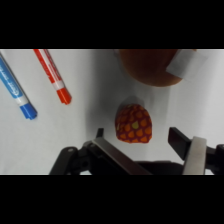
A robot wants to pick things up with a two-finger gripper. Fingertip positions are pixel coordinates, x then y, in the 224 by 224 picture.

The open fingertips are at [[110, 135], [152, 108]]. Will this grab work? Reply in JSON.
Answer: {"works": true}

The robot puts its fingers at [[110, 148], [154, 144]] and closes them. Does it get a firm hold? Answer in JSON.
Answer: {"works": false, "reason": "misses"}

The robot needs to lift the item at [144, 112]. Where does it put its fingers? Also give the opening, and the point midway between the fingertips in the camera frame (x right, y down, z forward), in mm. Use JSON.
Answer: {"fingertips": [[108, 133], [153, 109]], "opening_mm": 88, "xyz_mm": [32, 14, 212]}

